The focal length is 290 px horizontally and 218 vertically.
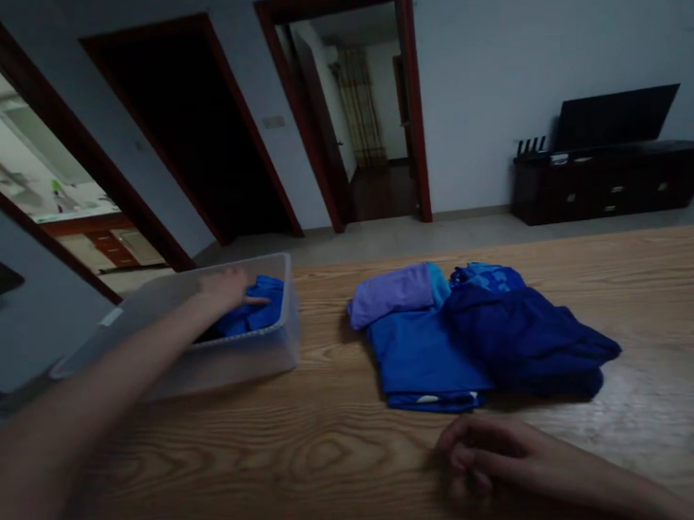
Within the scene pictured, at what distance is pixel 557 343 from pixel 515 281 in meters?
0.209

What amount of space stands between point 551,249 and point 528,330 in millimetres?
466

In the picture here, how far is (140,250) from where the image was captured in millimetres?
3160

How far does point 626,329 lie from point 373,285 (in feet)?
1.351

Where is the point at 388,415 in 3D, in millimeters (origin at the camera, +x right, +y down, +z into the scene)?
(55, 266, 363)

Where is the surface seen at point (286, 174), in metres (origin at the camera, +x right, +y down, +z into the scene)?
(-0.506, -0.970, 2.607)

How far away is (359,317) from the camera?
0.497m

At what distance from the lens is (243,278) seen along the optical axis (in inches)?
21.52

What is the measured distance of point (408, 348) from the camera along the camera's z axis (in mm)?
428

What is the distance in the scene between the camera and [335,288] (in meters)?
0.695

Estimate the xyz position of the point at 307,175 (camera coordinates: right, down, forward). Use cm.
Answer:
(-33.3, -96.1, 259.5)

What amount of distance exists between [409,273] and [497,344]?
210 millimetres

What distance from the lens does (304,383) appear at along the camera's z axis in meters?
0.438

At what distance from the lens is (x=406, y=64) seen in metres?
2.009

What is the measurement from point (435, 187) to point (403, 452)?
260.2 centimetres

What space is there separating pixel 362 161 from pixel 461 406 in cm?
605.3

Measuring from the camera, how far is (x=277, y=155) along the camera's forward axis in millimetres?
2489

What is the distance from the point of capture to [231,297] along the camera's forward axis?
1.529ft
